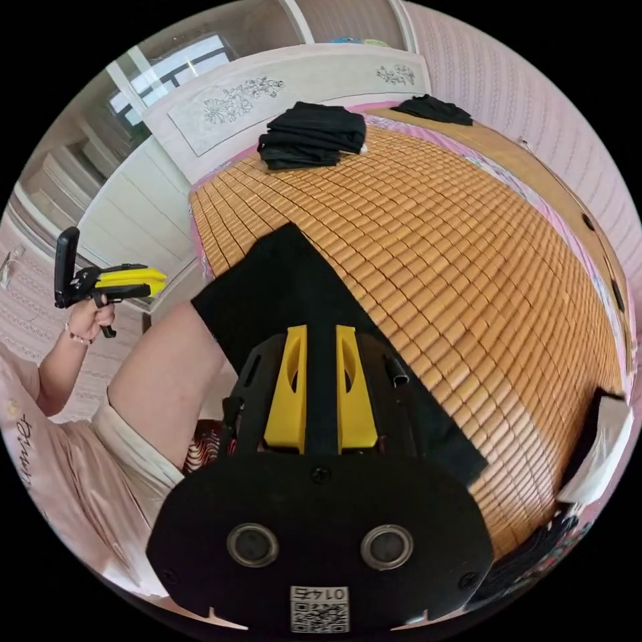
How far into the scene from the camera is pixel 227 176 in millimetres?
495

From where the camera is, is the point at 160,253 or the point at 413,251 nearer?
the point at 413,251

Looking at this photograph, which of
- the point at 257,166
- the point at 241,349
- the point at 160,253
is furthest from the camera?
the point at 160,253

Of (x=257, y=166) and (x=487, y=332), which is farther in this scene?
(x=257, y=166)

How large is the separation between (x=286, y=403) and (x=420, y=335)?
0.214 meters

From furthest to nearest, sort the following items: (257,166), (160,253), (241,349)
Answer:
(160,253) → (257,166) → (241,349)

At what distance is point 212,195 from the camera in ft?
1.538

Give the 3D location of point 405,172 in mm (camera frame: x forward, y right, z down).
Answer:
(327, 199, -362)

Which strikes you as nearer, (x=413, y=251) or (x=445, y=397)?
(x=445, y=397)

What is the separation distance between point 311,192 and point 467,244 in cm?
33.6

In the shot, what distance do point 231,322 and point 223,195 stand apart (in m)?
0.454

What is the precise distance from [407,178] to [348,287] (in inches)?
12.75

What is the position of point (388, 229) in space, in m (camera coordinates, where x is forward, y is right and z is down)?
(0.288, 0.117, -0.169)

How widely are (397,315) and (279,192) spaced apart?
1.288 ft

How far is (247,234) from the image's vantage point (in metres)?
0.350

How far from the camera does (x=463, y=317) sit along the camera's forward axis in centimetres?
22.1

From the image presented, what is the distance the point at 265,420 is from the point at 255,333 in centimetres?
21.9

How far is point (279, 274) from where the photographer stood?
290mm

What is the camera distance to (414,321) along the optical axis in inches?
9.21

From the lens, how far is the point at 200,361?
28.3cm

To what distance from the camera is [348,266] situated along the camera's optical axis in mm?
276

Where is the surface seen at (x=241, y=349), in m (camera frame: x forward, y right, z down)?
(0.265, -0.120, 0.034)

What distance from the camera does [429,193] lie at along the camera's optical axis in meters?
0.299
